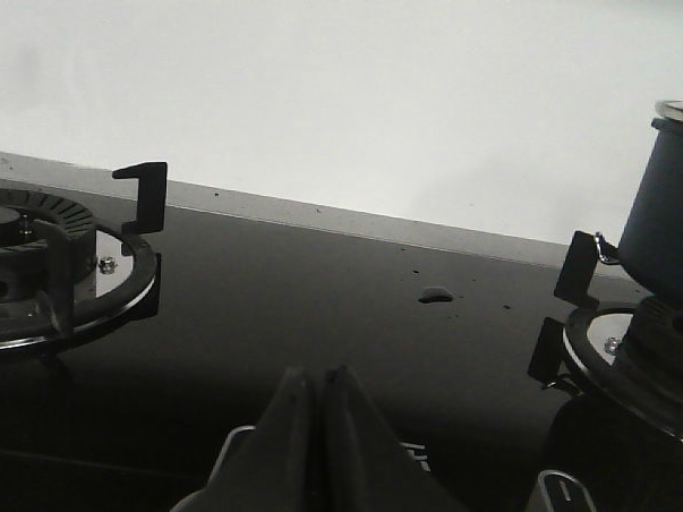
> Measuring the gap starting at the burner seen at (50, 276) and ending at the gripper, which direction would the ruler point, from the camera's view, left or right?
Right.
> Hit the black pan support prong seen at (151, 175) from its right side, as seen in the image: would it move toward the picture's middle?
No.
> If a spotlight crossed the photo starting at the right edge, would it light the black pan support prong after or before lighting the centre?
After.
> If the left side of the image is trimmed away right up to the gripper, is the burner removed?
Yes.
